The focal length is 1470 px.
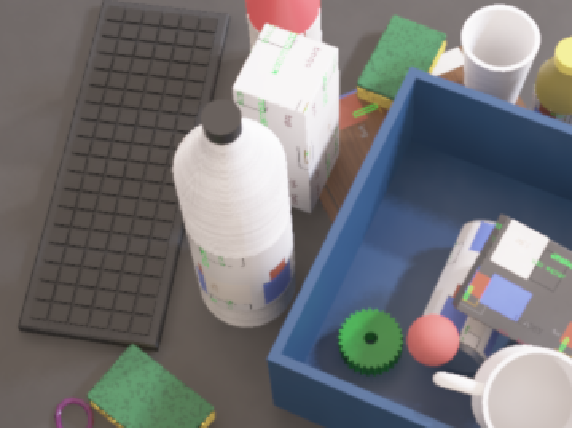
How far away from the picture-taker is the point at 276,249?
3.984ft

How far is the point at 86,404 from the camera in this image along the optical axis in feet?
4.278

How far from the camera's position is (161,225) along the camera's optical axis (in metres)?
1.364

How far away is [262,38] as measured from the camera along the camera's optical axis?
48.92 inches

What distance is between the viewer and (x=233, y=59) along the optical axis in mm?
1458

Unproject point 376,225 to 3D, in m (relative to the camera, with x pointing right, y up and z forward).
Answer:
(0.084, -0.010, 1.370)

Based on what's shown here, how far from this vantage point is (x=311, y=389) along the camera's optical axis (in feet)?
3.971

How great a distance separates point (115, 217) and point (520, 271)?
15.21 inches

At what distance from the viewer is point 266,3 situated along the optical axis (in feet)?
4.247

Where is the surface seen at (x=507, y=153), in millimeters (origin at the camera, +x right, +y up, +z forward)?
(201, 55, 1348)

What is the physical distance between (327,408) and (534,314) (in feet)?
0.619

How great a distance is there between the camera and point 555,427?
47.85 inches
